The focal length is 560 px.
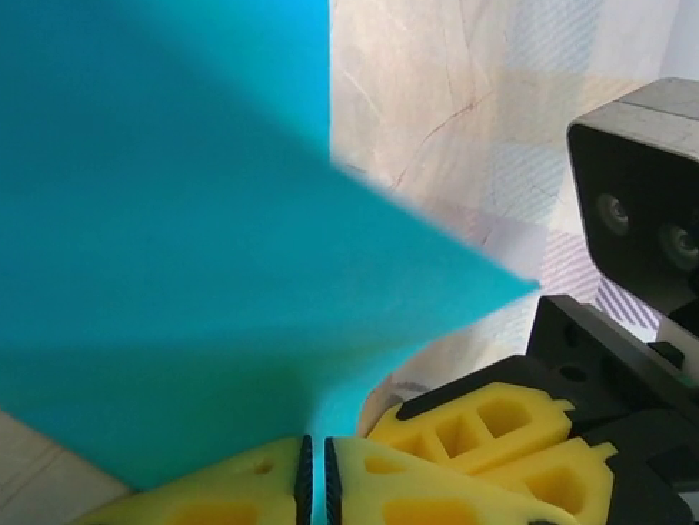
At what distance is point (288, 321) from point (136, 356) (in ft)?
0.086

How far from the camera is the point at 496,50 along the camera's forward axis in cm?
13.8

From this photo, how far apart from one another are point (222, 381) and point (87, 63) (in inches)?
1.71

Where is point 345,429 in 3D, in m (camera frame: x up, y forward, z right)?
(-0.033, 0.112, -0.001)

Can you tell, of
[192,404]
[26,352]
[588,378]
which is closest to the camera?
[26,352]

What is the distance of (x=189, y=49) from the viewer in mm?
55

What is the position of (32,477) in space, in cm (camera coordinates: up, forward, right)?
(-2.2, 5.6, -3.3)

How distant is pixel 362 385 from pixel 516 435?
3.7 cm

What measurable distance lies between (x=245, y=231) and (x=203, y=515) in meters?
0.036

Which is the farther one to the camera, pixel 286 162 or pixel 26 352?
pixel 286 162

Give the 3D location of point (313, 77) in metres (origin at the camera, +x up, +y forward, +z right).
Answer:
(0.024, 0.073, -0.005)

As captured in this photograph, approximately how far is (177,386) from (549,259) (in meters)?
0.258

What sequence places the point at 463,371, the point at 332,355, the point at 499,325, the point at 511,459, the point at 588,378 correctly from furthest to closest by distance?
the point at 499,325 > the point at 463,371 > the point at 588,378 > the point at 511,459 > the point at 332,355

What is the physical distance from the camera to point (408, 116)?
0.107 meters

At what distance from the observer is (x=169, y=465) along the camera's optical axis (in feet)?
0.234

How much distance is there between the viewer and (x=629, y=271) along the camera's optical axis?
0.128 meters

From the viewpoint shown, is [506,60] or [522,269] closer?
[506,60]

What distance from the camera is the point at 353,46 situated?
0.084 m

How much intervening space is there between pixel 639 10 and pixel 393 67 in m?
0.290

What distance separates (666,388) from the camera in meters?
0.133

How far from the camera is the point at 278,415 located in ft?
0.289

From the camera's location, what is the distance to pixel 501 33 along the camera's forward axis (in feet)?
0.452

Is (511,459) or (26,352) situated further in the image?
(511,459)
